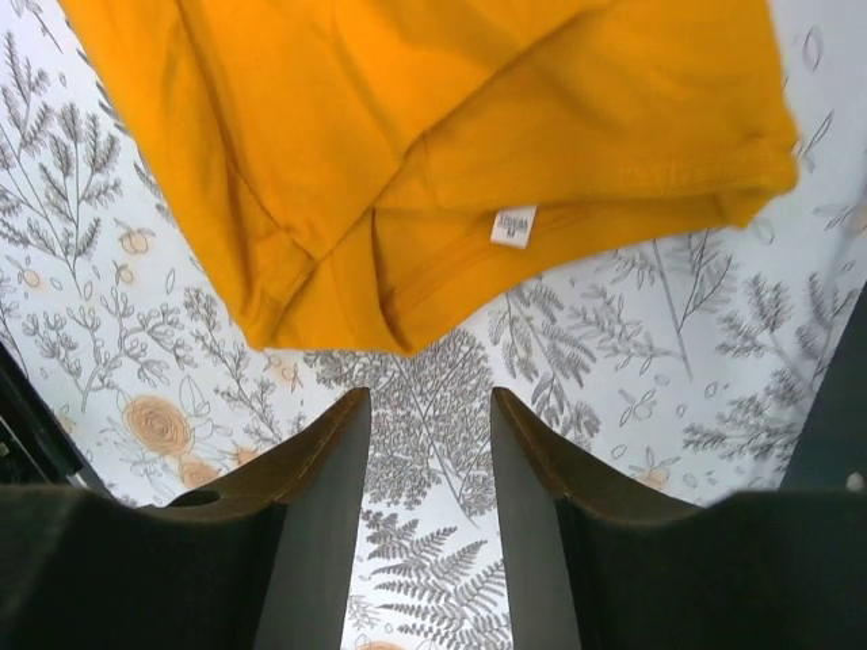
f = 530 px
How far do the fingertips need to slide left or right to match up with the small white tag in millimetres?

I'd say 30 mm right.

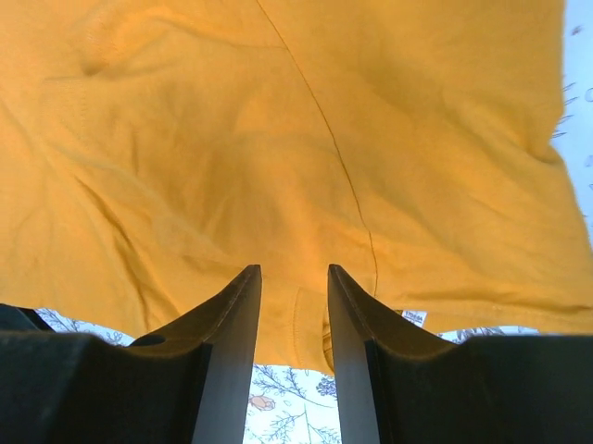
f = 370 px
How far do the fingertips need to slide left or right to match up with the cloth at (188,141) in millimetres?

I'd say 52 mm left.

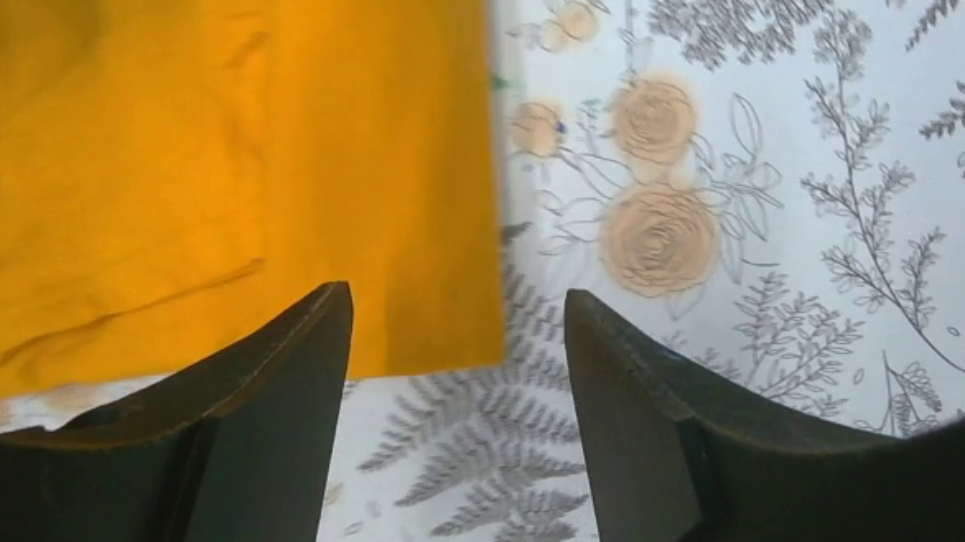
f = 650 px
How far do the fingertips need to slide left or right to match up with the orange-yellow cloth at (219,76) in millimetres?

I'd say 84 mm left.

